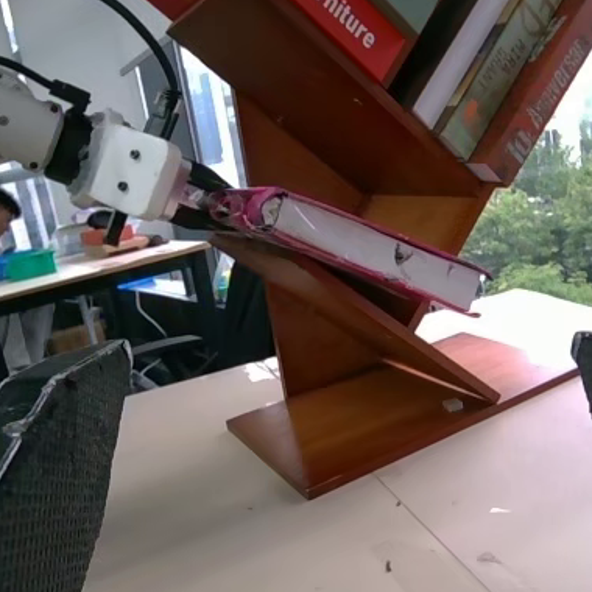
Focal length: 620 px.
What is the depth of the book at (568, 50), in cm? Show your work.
Actual span ≈ 3.8 cm
Edge pixels: (544, 36), (584, 60)
Apparent span = √((584 − 544)² + (60 − 36)²) = 47 px
Distance from the camera = focal length × actual span / apparent span = 620 × 3.8 / 47 = 50.1 cm
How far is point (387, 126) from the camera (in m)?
0.45
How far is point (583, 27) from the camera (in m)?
0.46
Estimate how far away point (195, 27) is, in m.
0.44
